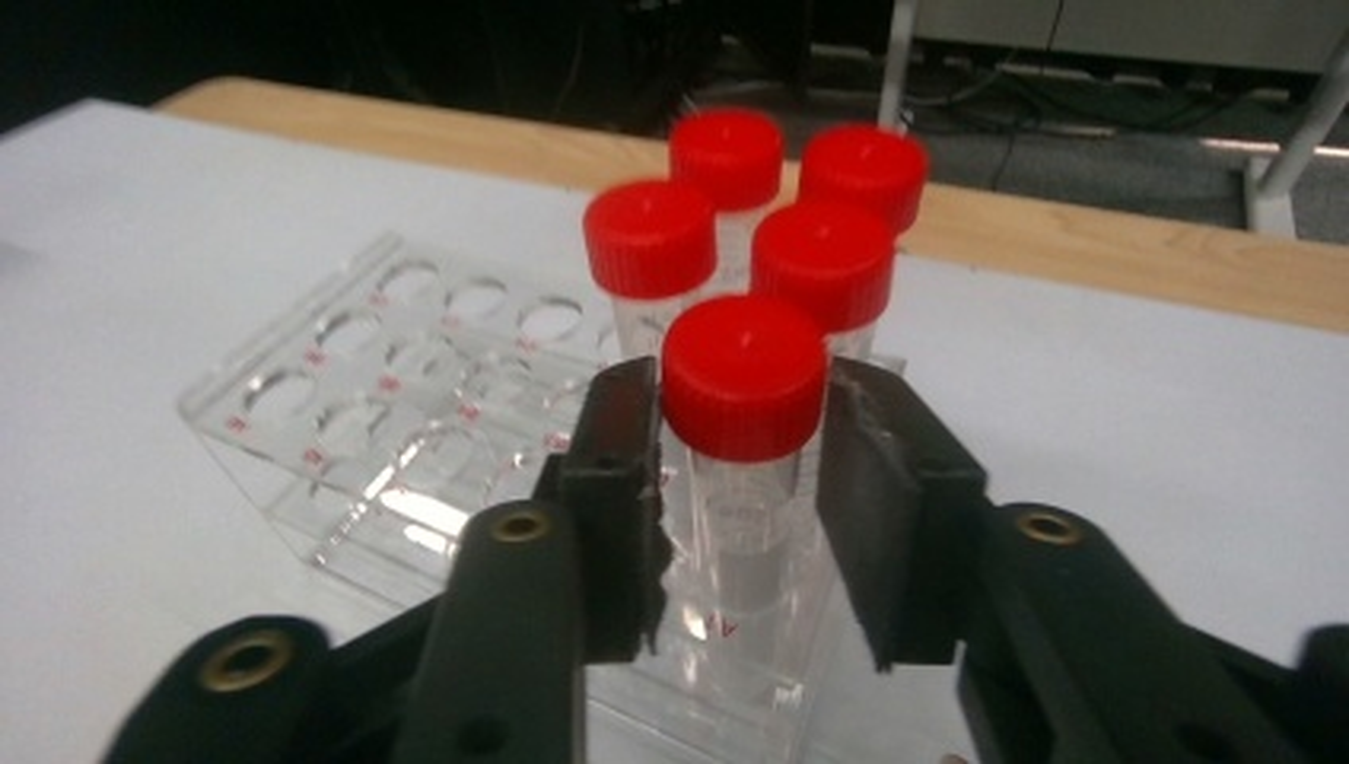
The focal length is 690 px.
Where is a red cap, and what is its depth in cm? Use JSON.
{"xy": [742, 358], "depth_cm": 7.6}
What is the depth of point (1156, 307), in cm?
27.0
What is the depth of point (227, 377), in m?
0.169
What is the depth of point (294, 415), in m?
0.163
